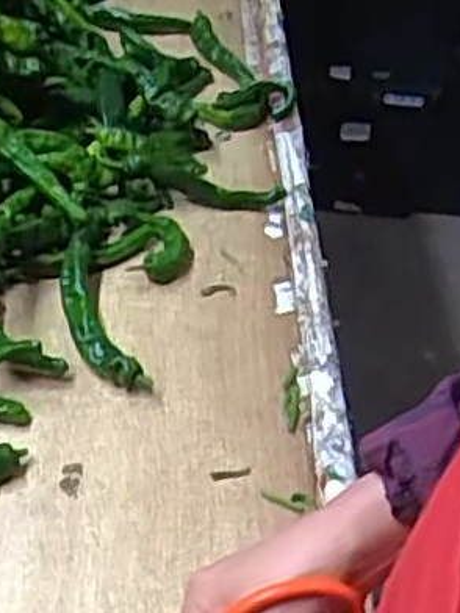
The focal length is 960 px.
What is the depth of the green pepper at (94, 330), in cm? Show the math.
Opposite edges: (73, 234), (143, 391)
True size ~ 13.4 cm
Size in the image = sqrt((143 - 73)**2 + (391 - 234)**2) = 172 px
Distance = focal length * true size / size in the image = 960 * 13.4 / 172 = 74.8 cm
